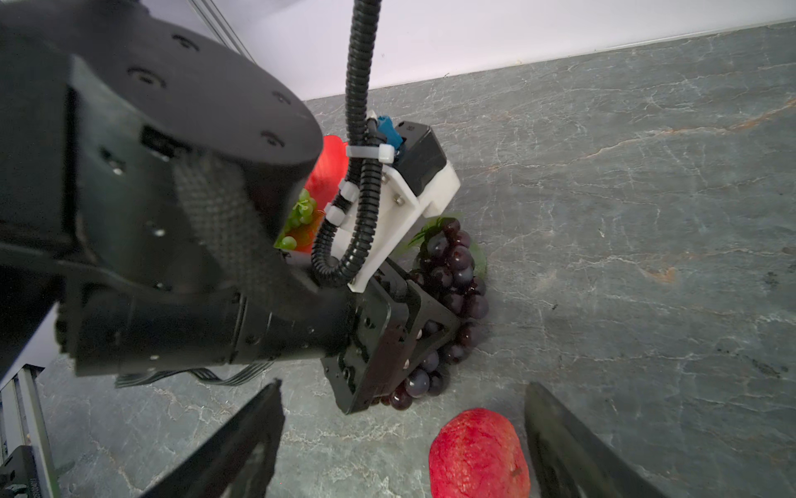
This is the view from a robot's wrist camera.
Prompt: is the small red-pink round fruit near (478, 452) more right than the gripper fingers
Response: yes

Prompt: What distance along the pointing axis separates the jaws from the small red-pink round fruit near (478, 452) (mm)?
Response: 22 mm

